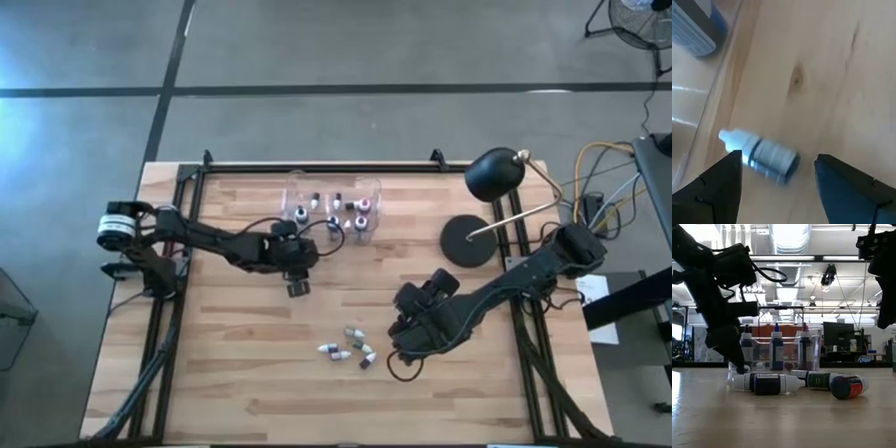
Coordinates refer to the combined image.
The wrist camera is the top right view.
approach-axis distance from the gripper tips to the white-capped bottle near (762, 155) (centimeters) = 1.8
